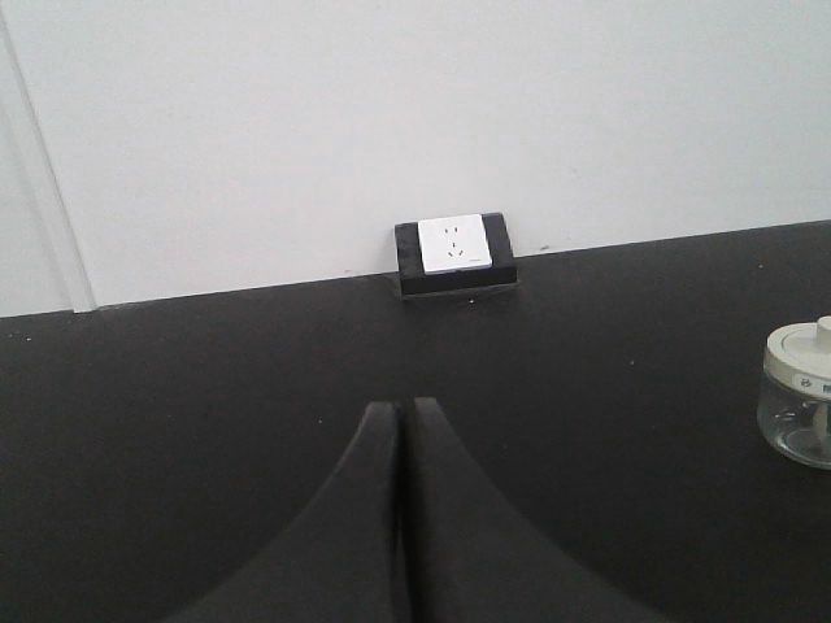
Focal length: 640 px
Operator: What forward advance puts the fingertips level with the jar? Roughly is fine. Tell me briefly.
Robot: 10 inches or so.
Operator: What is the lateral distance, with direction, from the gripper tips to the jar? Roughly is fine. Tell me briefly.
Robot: Roughly 10 inches right for the jar.
